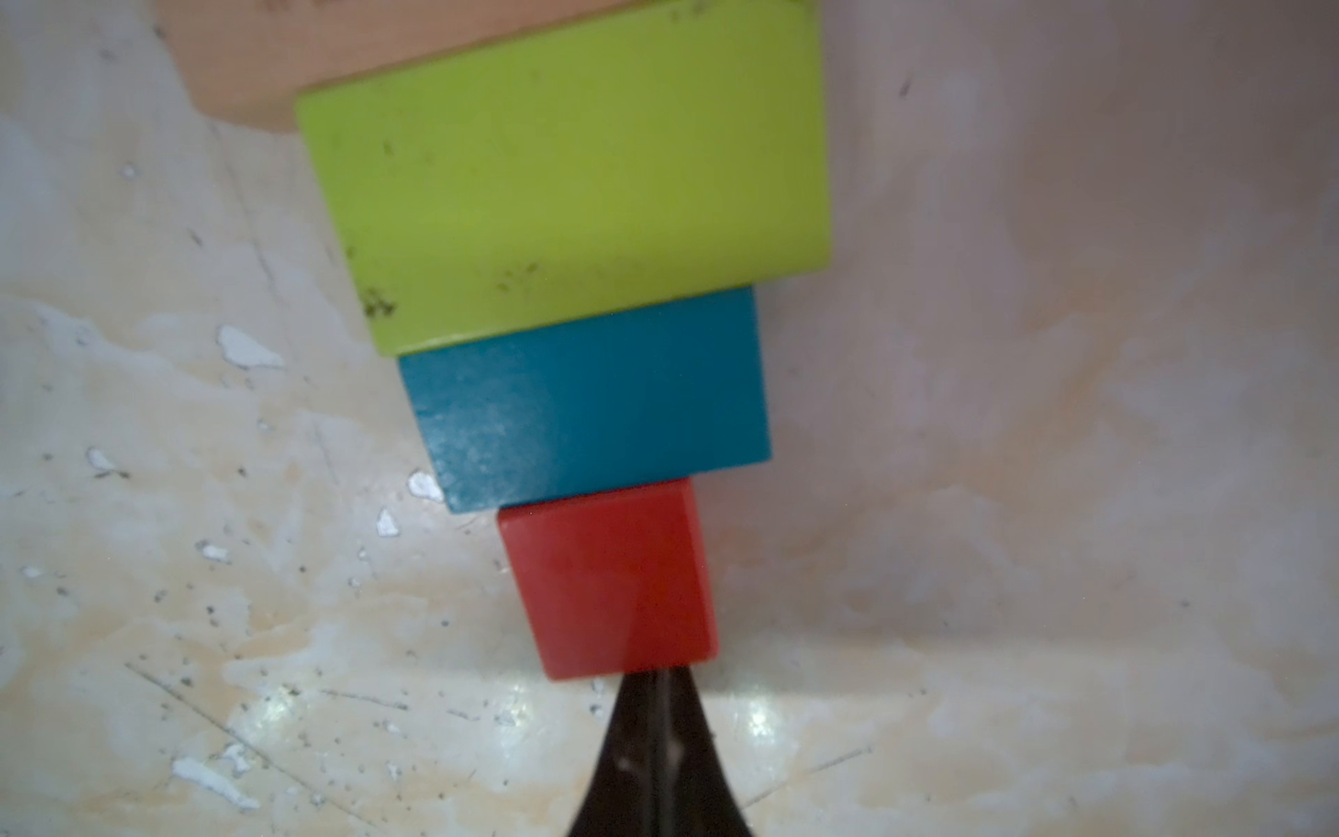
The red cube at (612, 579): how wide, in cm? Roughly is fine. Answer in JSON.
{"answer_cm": 3}
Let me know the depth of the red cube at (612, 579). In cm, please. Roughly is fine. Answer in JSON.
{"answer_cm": 7}
